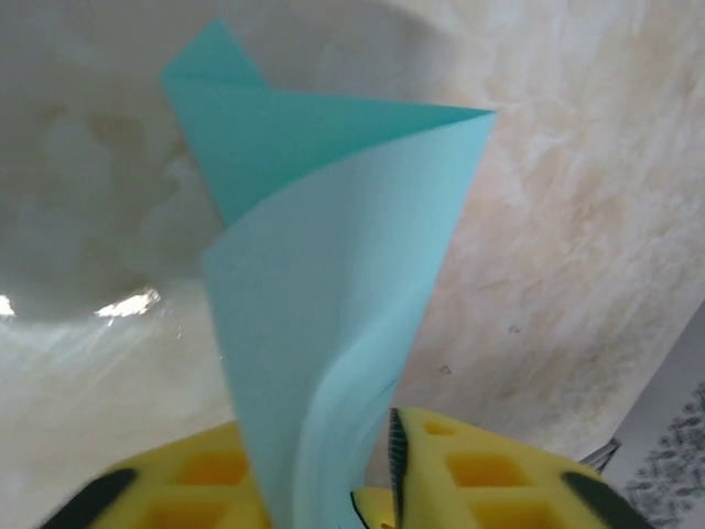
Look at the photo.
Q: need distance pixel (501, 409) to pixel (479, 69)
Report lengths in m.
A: Approx. 0.223 m.
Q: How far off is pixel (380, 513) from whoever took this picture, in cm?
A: Approx. 15.0 cm.
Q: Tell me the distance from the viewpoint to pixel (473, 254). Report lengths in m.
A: Approx. 0.176 m.
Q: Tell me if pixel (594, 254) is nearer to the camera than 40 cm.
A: Yes.
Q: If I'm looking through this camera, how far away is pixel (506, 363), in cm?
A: Approx. 25.0 cm.
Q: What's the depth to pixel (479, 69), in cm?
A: Approx. 13.1 cm.
